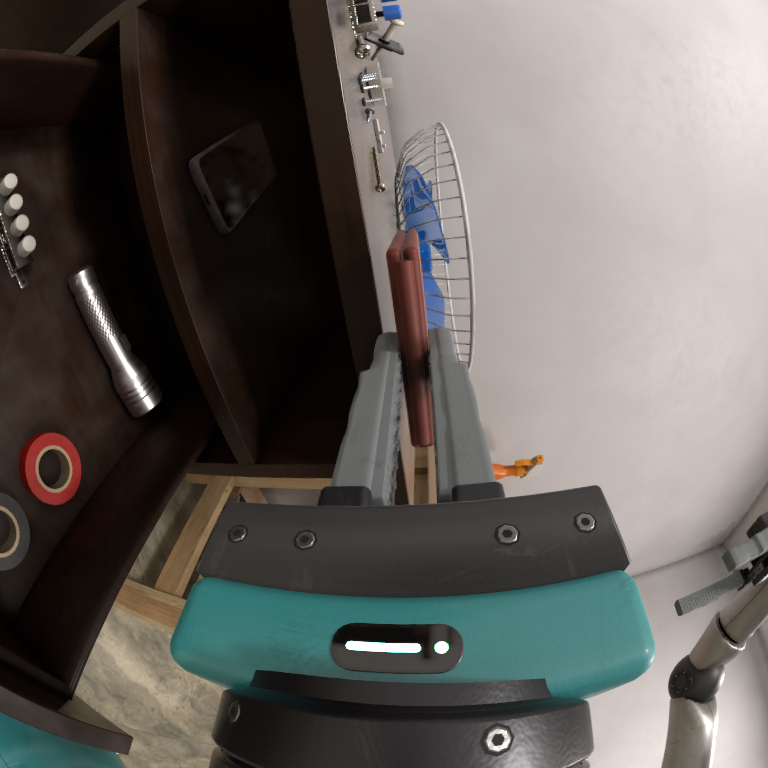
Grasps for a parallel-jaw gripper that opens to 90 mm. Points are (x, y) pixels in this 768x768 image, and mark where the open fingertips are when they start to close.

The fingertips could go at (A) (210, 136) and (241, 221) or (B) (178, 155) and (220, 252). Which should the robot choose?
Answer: A

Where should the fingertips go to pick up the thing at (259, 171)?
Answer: [[222, 129], [253, 207]]

